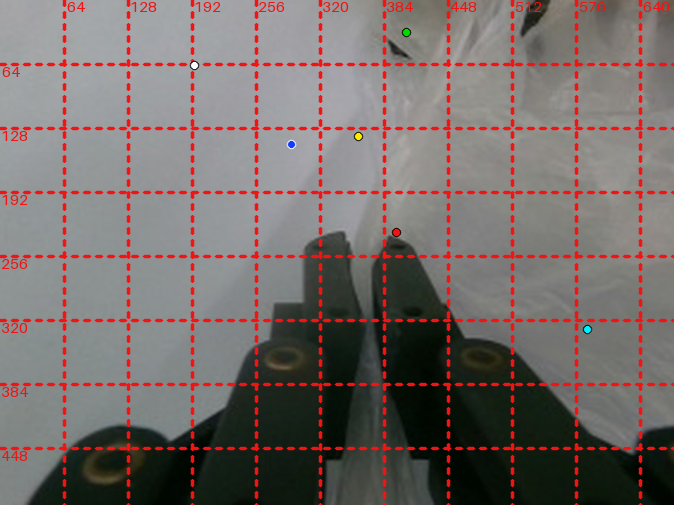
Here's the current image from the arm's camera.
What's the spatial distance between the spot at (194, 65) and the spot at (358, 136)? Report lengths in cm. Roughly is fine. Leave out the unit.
6
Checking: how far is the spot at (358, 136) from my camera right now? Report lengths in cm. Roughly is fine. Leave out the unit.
14
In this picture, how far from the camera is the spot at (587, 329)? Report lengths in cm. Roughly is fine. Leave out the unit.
11
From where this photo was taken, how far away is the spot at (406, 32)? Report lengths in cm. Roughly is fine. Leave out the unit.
15
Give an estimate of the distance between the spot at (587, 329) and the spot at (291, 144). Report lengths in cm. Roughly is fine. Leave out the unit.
9
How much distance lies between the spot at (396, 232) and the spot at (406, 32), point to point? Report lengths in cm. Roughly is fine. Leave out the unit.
7
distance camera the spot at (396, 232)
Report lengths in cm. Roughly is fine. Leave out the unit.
12
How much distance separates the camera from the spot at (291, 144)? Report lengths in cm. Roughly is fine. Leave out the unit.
14
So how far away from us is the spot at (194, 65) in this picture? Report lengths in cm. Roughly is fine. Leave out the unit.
15
